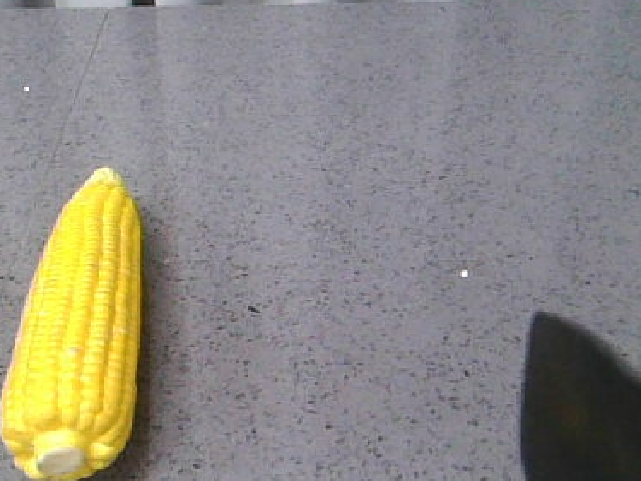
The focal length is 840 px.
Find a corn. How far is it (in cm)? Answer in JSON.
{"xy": [70, 385], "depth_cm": 30.1}
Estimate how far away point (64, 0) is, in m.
0.709
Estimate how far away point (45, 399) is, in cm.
29.8
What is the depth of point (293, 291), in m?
0.407
